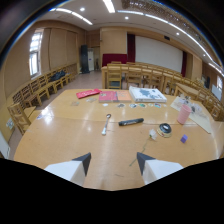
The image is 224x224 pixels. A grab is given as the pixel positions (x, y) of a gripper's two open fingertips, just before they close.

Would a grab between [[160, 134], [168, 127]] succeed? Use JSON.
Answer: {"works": true}

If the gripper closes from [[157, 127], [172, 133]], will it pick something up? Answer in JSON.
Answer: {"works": true}

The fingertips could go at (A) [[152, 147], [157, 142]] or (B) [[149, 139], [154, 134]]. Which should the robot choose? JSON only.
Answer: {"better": "B", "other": "misses"}

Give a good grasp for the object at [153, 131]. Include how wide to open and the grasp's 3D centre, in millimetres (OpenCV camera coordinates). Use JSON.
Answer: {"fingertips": [[146, 130], [157, 142]], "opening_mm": 81, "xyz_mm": [179, 108, 355]}

